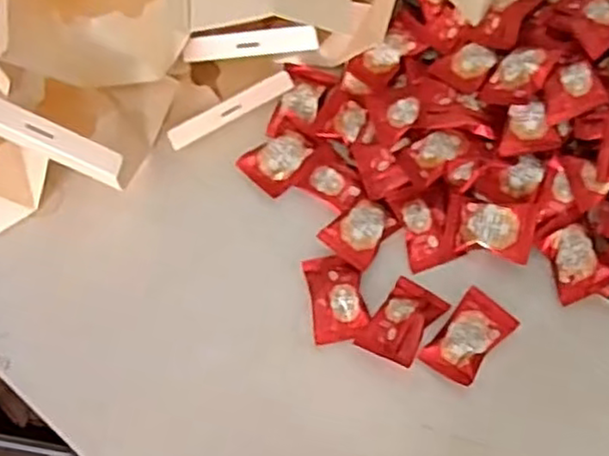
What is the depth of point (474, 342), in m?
0.579
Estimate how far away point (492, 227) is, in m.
0.596
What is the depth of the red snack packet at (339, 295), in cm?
60.1
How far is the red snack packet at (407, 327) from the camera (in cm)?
59.1
